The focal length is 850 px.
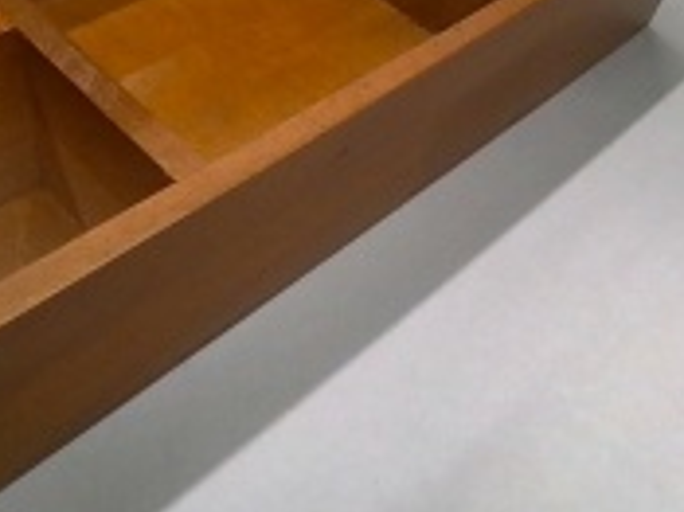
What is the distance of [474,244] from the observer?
0.710ft

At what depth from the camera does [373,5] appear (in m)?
0.267

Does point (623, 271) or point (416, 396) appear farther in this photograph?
point (623, 271)

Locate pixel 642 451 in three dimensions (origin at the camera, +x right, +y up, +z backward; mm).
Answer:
(64, -41, -188)

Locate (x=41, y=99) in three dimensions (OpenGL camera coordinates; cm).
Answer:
(-6.4, 3.3, -17.6)

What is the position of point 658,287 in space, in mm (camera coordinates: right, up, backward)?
(79, -7, -216)

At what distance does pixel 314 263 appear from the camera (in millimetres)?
202

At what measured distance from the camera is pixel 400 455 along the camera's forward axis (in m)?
0.179

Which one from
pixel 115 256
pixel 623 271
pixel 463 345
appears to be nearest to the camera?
pixel 115 256

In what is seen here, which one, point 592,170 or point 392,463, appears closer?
point 392,463

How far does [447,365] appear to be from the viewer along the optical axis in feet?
0.636

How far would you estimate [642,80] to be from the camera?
267 mm

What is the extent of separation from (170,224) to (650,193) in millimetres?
148

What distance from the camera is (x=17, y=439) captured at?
0.153 meters

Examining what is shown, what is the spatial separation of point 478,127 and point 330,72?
48 mm

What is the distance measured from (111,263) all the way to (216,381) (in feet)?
0.175

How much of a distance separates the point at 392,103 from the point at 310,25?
92mm

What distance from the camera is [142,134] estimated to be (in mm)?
153

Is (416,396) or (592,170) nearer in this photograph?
(416,396)

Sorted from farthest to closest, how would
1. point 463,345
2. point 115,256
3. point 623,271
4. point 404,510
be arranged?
point 623,271 → point 463,345 → point 404,510 → point 115,256

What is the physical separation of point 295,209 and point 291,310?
0.101ft

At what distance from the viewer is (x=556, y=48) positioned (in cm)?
23.0
